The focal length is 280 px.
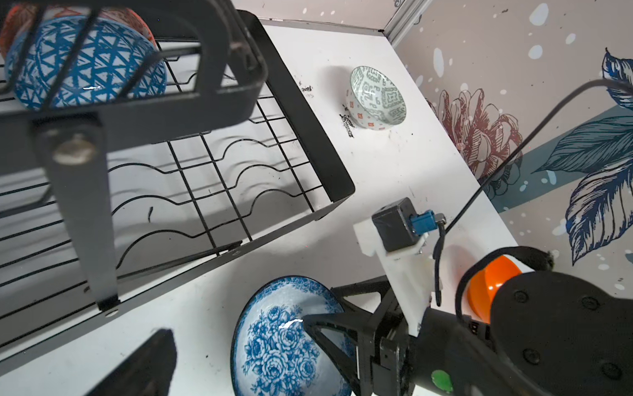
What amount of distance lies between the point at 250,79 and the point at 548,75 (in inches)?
26.63

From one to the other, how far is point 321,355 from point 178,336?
0.139 m

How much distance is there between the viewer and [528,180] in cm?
61.4

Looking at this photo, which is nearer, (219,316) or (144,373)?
(144,373)

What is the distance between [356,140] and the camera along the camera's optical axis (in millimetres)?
488

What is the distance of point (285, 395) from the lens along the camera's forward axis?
27.2 centimetres

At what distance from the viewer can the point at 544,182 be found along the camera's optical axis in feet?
1.946

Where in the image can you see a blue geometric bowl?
[85,61]

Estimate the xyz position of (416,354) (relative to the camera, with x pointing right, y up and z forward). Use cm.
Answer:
(7.6, -11.1, 22.4)

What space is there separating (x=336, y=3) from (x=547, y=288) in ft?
2.074

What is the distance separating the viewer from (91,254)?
111mm

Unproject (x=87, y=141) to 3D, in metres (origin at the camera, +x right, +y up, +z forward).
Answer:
(-0.051, 0.012, 0.060)

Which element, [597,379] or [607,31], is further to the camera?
[607,31]

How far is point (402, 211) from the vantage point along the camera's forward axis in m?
0.218

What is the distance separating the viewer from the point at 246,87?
8.1 cm

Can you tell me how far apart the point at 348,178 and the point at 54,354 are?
300mm

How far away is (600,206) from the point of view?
53.8 cm

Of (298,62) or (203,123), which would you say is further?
(298,62)

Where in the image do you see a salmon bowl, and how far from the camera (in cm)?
[15, 23], 19.9 cm
